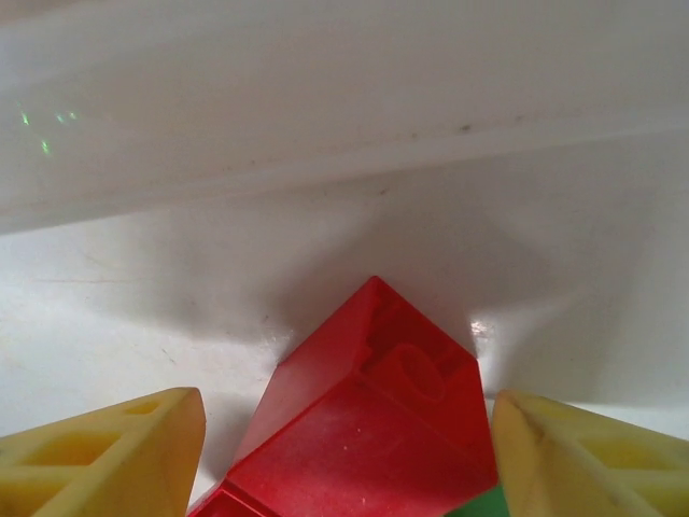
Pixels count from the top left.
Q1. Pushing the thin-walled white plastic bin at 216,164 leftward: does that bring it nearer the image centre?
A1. No.

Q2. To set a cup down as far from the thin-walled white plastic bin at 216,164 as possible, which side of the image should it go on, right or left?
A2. Right.

